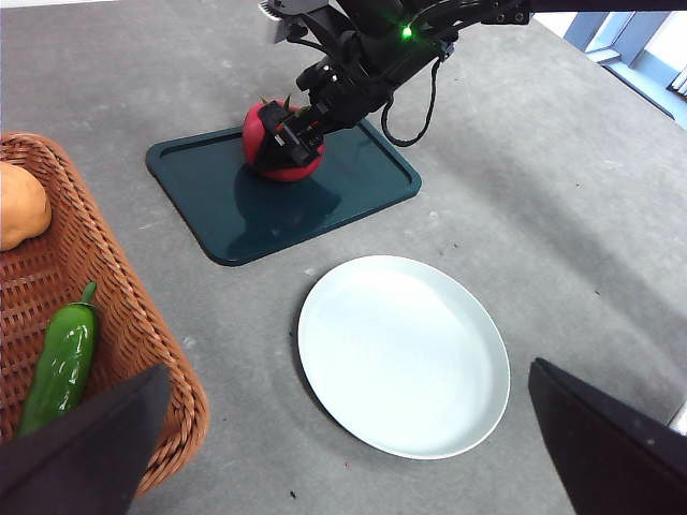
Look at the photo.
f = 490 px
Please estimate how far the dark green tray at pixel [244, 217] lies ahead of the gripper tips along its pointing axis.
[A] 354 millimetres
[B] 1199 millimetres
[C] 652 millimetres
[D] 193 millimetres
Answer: A
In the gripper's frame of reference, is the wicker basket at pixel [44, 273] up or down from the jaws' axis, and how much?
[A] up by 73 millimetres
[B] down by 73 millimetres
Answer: B
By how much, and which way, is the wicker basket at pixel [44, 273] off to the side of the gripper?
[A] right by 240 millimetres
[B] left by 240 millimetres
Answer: B
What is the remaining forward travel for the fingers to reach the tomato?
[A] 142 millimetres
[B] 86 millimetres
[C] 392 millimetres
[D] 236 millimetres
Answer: C
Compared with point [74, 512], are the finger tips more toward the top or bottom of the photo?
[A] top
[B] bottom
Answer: A
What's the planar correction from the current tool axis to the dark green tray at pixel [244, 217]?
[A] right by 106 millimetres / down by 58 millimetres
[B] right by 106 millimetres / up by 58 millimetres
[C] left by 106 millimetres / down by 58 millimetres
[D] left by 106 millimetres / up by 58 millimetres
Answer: C
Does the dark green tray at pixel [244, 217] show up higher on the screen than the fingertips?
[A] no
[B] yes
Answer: B
